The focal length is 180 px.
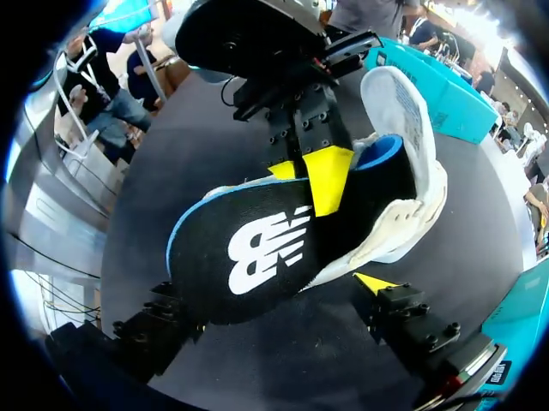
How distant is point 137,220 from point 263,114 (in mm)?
288

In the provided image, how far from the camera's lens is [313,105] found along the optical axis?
0.086 meters

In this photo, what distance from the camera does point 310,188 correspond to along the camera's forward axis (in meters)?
0.095

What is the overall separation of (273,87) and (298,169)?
6.1cm

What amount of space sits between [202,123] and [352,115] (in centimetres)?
29.2

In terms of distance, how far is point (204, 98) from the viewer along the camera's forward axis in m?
0.354

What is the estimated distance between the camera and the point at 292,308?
0.540ft

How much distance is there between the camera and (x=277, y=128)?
0.110 meters

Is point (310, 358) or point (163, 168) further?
point (163, 168)

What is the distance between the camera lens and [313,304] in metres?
0.166

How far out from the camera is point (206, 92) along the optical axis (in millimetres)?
374

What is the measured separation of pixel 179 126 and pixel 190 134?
0.057 m

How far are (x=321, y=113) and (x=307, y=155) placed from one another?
0.024 metres

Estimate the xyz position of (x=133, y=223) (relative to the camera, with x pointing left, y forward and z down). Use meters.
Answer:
(0.247, 0.212, 0.020)

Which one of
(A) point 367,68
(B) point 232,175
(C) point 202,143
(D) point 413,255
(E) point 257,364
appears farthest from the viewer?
(A) point 367,68

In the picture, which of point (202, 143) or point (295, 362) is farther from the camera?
point (202, 143)

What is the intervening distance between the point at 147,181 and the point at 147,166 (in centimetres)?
4.5

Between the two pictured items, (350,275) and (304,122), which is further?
(350,275)

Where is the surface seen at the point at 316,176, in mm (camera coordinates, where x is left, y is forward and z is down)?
(-15, 90, -17)

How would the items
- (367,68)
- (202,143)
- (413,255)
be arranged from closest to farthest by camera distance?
(413,255)
(202,143)
(367,68)

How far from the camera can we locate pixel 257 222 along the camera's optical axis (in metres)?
0.074

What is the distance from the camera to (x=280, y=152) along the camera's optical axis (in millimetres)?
108

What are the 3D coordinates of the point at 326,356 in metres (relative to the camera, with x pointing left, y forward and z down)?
(-0.041, 0.139, 0.152)
